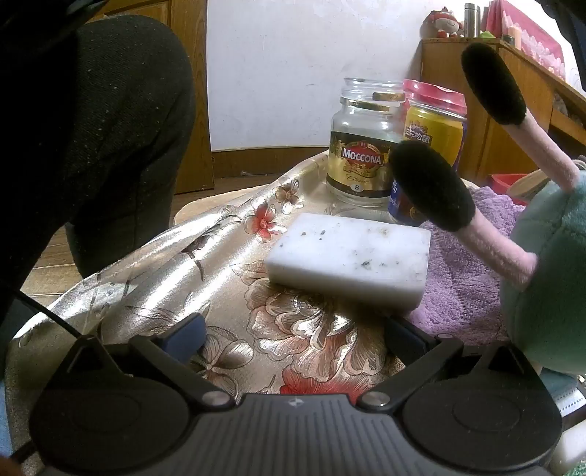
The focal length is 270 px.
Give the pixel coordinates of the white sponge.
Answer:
(348, 252)

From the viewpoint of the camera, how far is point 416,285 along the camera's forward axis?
0.15 metres

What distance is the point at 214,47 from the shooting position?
120.3 cm

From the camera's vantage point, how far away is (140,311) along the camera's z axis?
146 millimetres

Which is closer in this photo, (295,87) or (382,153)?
(382,153)

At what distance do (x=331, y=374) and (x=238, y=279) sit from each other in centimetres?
9.5

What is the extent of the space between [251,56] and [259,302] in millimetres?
1642

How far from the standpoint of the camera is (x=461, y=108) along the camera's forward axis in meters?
0.20

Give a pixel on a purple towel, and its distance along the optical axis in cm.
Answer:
(461, 278), 15.5 cm

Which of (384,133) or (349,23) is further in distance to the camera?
(349,23)

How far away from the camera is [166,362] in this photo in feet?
0.22

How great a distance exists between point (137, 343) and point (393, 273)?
139mm

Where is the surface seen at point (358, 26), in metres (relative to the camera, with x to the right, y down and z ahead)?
(0.379, -1.426, 1.244)

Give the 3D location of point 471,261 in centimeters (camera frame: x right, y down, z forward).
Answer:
(11.5, 0.7, 15.5)

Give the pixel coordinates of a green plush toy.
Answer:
[549, 264]

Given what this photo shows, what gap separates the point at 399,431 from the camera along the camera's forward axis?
0.141ft

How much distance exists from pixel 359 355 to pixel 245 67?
1.68m

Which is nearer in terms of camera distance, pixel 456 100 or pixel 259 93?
pixel 456 100

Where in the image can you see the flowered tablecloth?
(154,278)

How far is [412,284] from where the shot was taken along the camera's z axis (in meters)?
0.15

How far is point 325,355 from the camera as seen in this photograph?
0.458 feet
